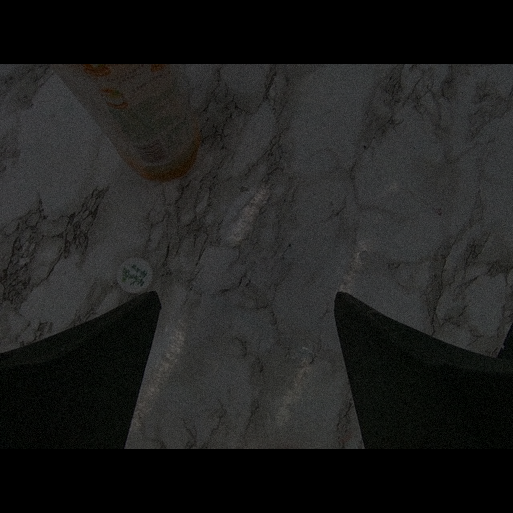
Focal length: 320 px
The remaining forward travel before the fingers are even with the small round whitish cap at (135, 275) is 72 millimetres.
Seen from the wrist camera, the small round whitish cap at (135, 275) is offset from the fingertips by 94 millimetres to the left.
